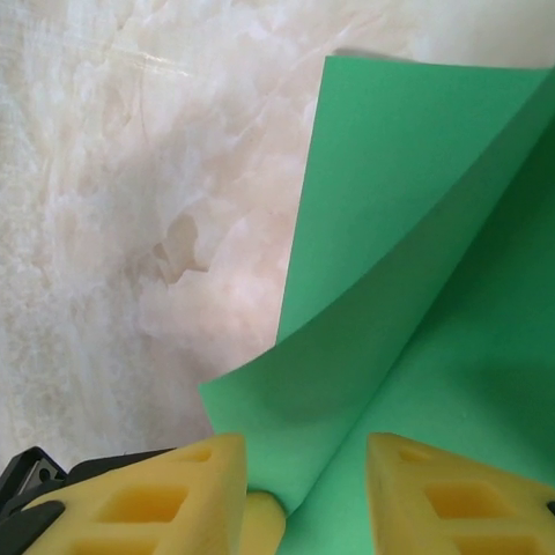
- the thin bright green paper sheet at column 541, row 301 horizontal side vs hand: right
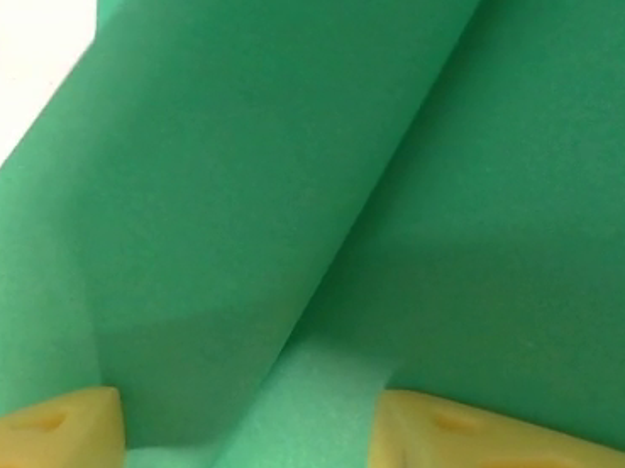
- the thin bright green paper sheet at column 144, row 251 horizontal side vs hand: left
